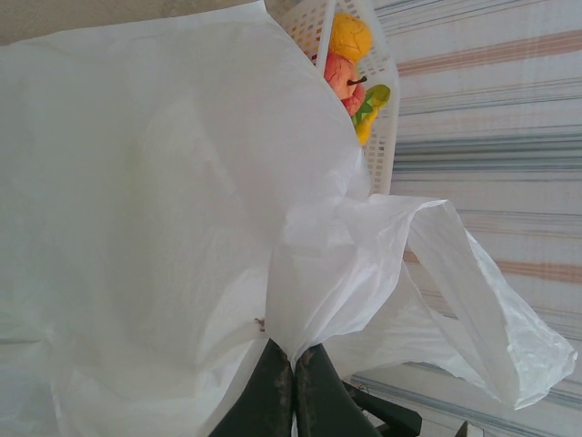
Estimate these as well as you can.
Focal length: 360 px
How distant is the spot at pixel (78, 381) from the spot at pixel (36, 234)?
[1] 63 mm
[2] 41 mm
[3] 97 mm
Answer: 3
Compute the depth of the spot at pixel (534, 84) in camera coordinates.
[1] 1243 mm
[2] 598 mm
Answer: 2
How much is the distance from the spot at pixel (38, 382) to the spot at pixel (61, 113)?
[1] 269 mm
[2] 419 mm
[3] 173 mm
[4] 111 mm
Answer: 3
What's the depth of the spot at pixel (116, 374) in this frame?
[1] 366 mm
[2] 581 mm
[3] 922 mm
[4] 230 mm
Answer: 4
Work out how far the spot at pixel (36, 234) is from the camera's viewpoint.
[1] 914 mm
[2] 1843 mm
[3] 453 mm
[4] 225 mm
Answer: 4
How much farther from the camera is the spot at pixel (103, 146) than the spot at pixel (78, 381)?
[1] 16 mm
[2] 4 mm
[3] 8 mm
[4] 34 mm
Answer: 4
